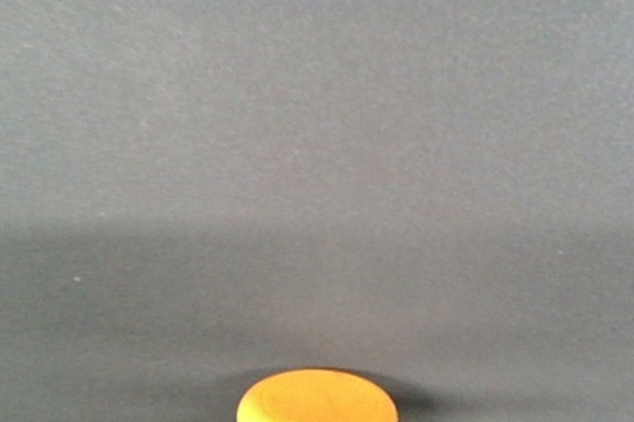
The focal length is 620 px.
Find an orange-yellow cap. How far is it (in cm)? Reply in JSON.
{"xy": [301, 414], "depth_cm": 14.9}
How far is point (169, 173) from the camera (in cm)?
16.5
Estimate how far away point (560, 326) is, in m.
0.163
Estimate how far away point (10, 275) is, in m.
0.174
